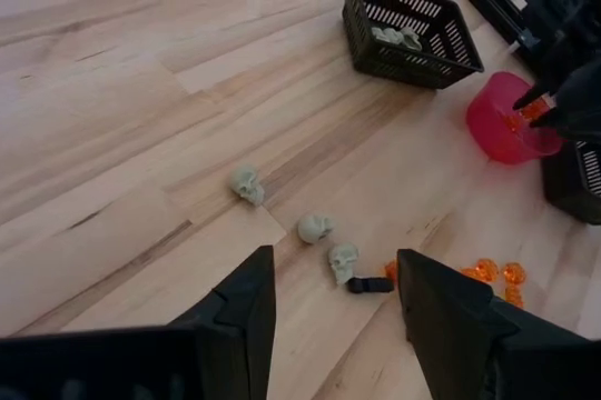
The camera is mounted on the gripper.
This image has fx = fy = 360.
[INFO] the pink bowl at (490,101) left/right of gripper: Right.
[INFO] the pink bowl at (490,101) distance along gripper axis: 33.6 cm.
